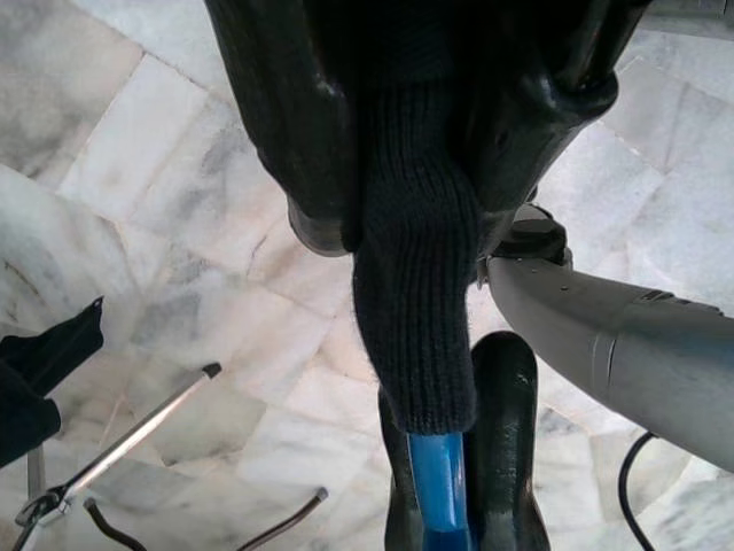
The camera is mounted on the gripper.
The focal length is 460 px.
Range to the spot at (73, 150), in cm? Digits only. 78.7
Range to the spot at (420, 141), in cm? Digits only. 6.4
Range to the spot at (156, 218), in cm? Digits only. 84.2
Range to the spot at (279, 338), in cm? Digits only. 96.8
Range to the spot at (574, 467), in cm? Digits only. 114.0
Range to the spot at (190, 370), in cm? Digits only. 98.8
